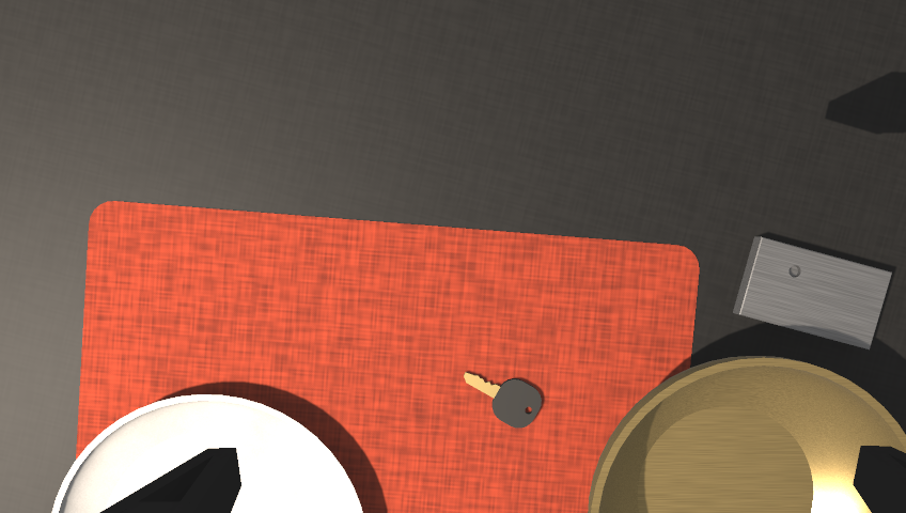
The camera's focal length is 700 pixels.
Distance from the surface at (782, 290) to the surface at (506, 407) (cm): 15.9
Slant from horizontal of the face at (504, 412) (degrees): 0
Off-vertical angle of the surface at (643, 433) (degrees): 54
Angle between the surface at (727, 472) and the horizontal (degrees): 0
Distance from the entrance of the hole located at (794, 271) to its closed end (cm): 0.3
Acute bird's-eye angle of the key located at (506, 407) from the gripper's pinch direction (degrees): 31
